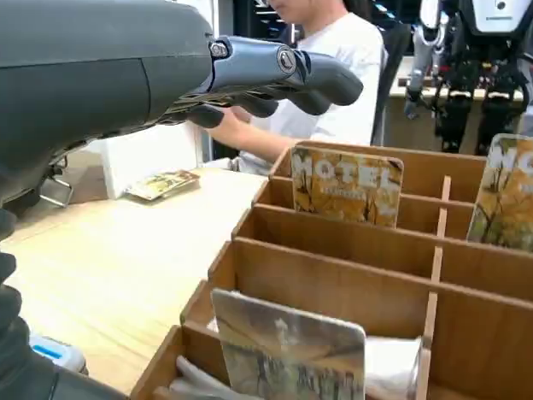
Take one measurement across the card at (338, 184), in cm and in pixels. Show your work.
True size ~ 5.2 cm
Edges: (293, 178), (400, 193)
Size in pixels = sqrt((400 - 293)**2 + (193 - 178)**2) = 108 px
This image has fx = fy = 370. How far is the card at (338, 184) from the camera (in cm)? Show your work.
Distance = focal length * true size / size in pixels = 370 * 5.2 / 108 = 17.8 cm
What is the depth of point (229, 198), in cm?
55.3
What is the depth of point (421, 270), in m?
0.17
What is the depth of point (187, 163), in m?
0.65
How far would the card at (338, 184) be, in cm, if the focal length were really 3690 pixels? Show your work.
Distance = focal length * true size / size in pixels = 3690 * 5.2 / 108 = 177.7 cm
